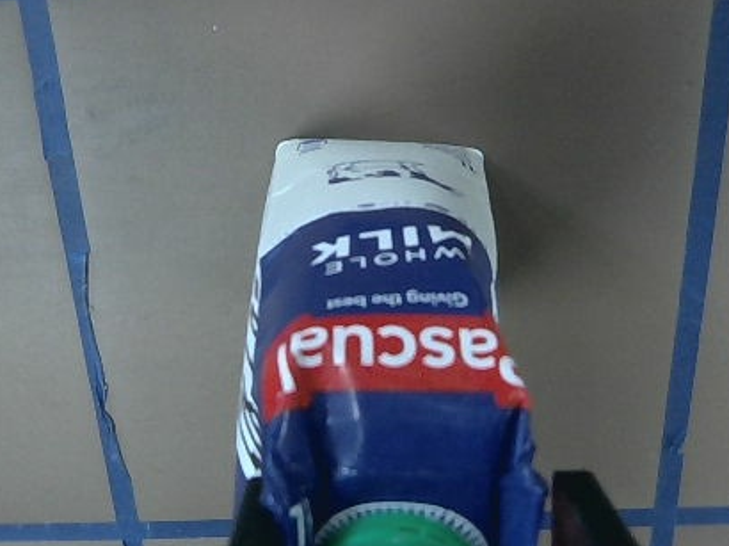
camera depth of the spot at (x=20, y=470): 36.1 centimetres
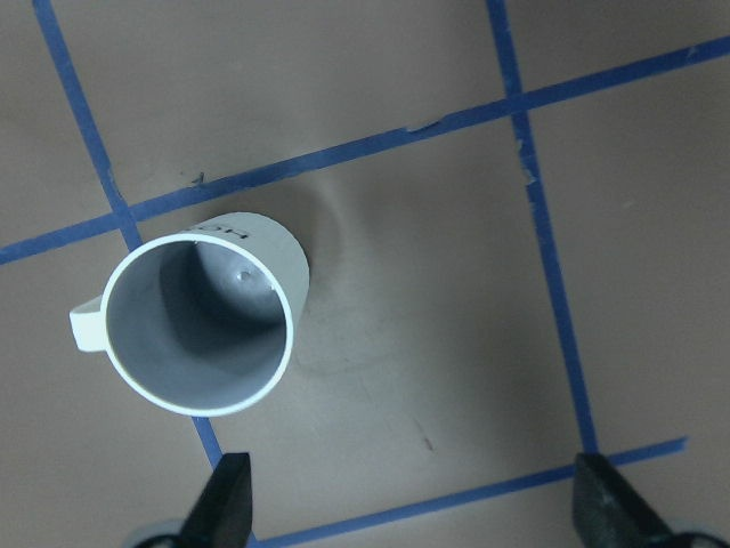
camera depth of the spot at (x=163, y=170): 30.3 centimetres
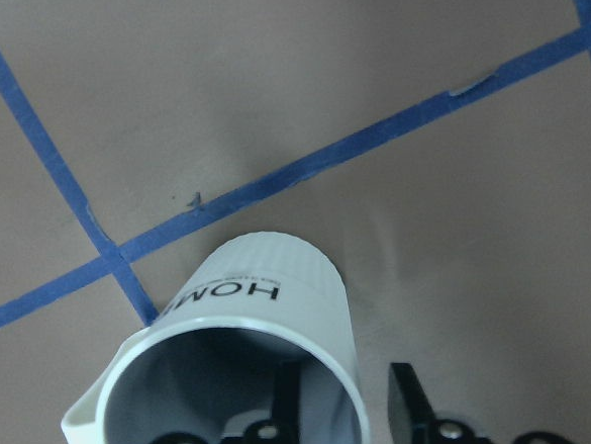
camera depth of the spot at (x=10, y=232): 22.9 centimetres
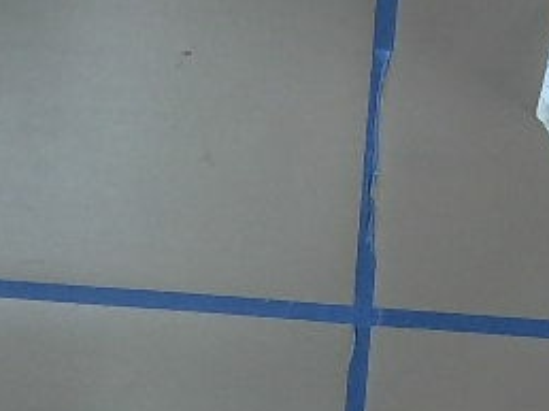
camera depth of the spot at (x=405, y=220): 48.0 centimetres
